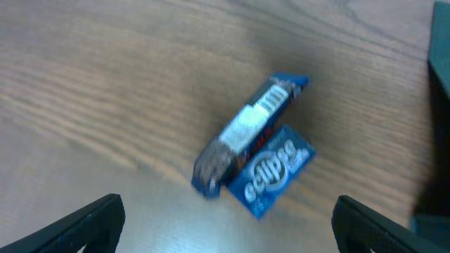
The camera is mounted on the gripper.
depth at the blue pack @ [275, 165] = 19.2 cm
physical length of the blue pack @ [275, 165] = 7.5 cm
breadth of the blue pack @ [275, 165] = 3.6 cm
